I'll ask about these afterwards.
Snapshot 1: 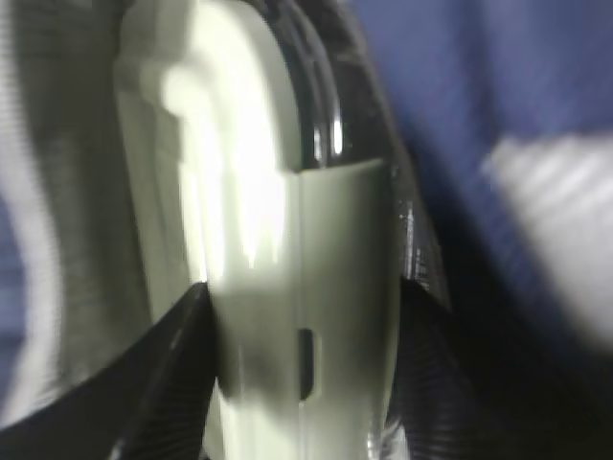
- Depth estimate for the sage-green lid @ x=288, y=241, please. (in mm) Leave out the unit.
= 83
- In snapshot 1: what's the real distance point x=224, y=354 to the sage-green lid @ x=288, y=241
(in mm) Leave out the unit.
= 34
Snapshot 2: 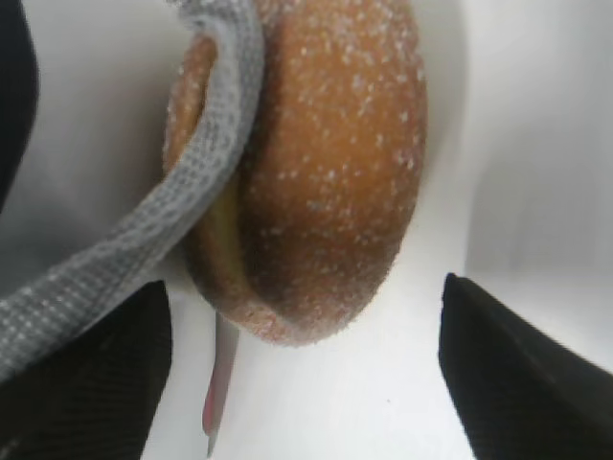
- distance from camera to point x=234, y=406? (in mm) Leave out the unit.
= 211
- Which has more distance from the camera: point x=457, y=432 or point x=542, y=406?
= point x=457, y=432
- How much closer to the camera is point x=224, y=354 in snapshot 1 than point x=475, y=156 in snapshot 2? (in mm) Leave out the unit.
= 38
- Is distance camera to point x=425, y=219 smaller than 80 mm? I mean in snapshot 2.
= no
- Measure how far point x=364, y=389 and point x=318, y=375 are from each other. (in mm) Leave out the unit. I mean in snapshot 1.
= 10
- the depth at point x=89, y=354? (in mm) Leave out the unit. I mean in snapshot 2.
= 83
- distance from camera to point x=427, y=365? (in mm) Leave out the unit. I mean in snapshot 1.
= 90
